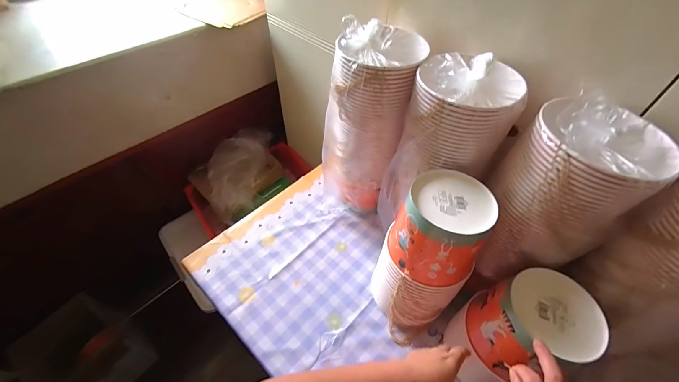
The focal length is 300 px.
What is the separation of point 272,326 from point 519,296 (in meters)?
0.47

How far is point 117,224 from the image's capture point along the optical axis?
3.547 feet

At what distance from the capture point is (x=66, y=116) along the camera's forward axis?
0.78m

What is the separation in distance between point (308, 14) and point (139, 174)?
0.84 meters

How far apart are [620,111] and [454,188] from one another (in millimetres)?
250

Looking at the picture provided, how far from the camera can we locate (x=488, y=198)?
0.46 meters

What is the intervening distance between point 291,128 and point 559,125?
105.0 centimetres

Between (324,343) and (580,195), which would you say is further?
(324,343)

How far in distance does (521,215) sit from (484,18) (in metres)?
0.39

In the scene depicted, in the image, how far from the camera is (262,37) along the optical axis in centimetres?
112.0

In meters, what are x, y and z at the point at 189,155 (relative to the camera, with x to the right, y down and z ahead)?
(-0.575, -0.137, 1.139)

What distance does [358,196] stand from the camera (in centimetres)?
77.3

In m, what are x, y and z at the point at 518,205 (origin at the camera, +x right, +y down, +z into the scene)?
(0.281, 0.023, 0.468)

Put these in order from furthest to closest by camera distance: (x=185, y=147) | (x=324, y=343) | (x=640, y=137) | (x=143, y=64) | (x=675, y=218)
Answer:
(x=185, y=147) → (x=143, y=64) → (x=324, y=343) → (x=640, y=137) → (x=675, y=218)

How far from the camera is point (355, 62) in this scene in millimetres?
509

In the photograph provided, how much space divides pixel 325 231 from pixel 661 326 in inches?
24.58

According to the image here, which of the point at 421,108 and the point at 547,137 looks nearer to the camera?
the point at 547,137

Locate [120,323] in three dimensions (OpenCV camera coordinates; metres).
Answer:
(-0.934, 0.564, 1.269)

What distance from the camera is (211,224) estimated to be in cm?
126.2

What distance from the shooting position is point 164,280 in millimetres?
1373

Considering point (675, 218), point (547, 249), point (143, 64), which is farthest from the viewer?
point (143, 64)

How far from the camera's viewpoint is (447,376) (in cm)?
40.3

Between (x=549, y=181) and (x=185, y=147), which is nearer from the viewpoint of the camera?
(x=549, y=181)
